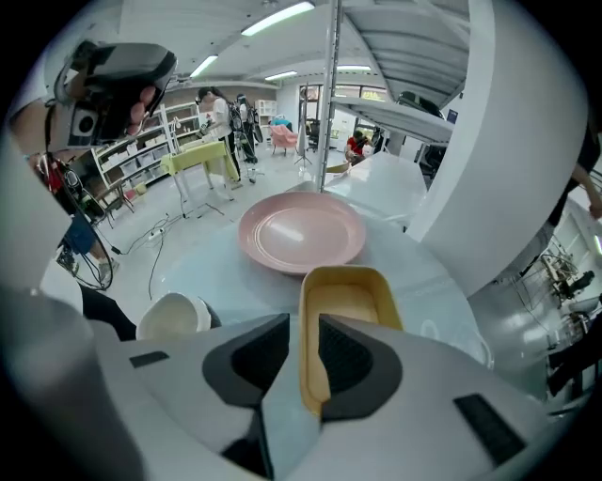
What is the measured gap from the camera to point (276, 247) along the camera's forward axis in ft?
0.88

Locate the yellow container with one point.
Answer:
[345,299]

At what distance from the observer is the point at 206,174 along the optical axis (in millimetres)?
1834

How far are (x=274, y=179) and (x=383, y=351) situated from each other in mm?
2672

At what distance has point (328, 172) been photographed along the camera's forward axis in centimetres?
77.6

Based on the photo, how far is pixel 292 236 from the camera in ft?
0.95

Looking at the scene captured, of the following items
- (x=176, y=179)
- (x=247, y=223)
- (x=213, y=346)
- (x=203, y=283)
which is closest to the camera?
(x=213, y=346)

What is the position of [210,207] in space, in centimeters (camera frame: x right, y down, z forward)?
(-123.5, -47.7, 165.7)

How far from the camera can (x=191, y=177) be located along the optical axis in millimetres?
2399

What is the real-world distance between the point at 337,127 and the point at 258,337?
5731 millimetres

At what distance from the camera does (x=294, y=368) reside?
14.0 centimetres

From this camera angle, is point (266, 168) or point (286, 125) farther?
point (286, 125)

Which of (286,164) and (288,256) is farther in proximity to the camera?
(286,164)

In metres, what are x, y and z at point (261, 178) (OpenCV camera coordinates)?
(-0.775, -1.195, 2.411)

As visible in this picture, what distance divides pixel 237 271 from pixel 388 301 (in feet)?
0.75

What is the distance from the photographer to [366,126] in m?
3.69

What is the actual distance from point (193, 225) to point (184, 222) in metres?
0.18

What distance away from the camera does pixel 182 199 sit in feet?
5.56
